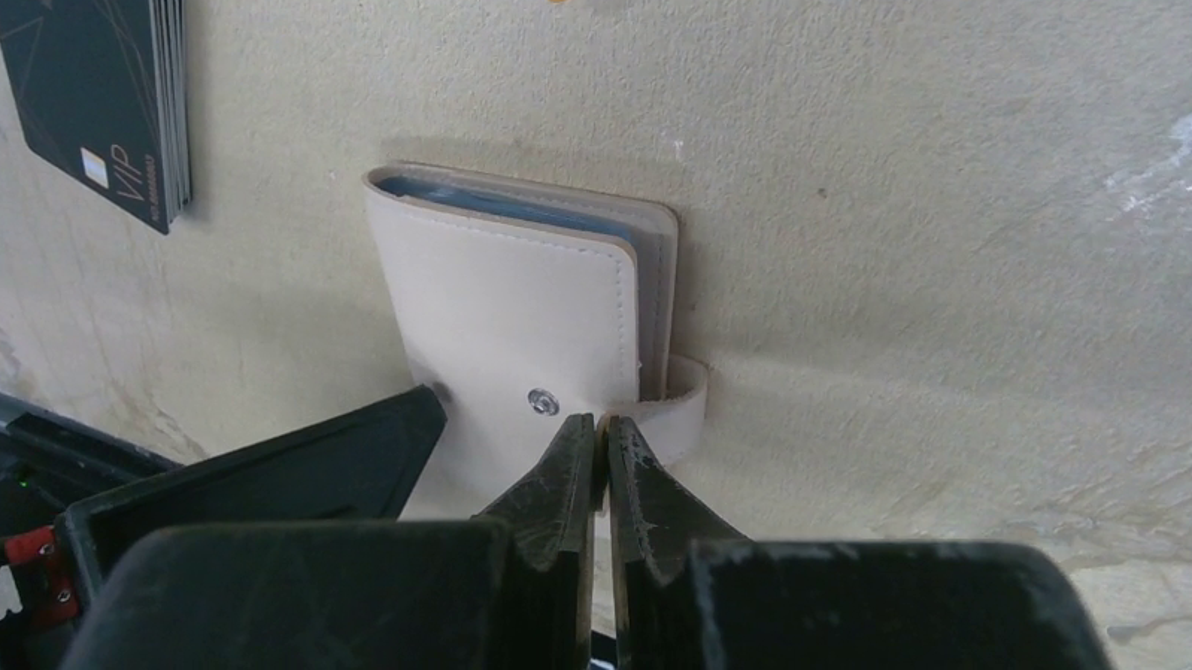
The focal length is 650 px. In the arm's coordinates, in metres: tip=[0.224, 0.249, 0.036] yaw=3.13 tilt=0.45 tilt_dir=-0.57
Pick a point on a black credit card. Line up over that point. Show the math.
Black credit card: pixel (85, 6)
Going straight down, the gripper lands at: (635, 385)
Gap right in the image ~ -0.146 m
Gap up in the image ~ 0.080 m
Image right, in the arm's axes = (cos(yaw), sin(yaw)) = (cos(3.13), sin(3.13)) = (-1.000, 0.012)
Image up, in the arm's axes = (-sin(yaw), cos(yaw)) = (-0.012, -1.000)
Move = gap right * image right + gap up * image up = -0.146 * (-1.000, 0.012) + 0.080 * (-0.012, -1.000) = (0.145, -0.082) m
New position = tip + move = (0.224, 0.249) + (0.145, -0.082) = (0.369, 0.167) m
Length of the move = sqrt(0.145**2 + (-0.082)**2) = 0.167 m
Lined up to begin with (within 0.02 m)? 0.167 >= 0.02, so no
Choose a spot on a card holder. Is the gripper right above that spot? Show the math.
Card holder: pixel (528, 267)
Going straight down, the gripper lands at: (635, 385)
Gap right in the image ~ -0.022 m
Gap up in the image ~ 0.034 m
Image right, in the arm's axes = (cos(yaw), sin(yaw)) = (cos(3.13), sin(3.13)) = (-1.000, 0.012)
Image up, in the arm's axes = (-sin(yaw), cos(yaw)) = (-0.012, -1.000)
Move = gap right * image right + gap up * image up = -0.022 * (-1.000, 0.012) + 0.034 * (-0.012, -1.000) = (0.022, -0.034) m
New position = tip + move = (0.224, 0.249) + (0.022, -0.034) = (0.246, 0.215) m
Length of the move = sqrt(0.022**2 + (-0.034)**2) = 0.040 m
Lined up (within 0.02 m)? 0.040 >= 0.02, so no
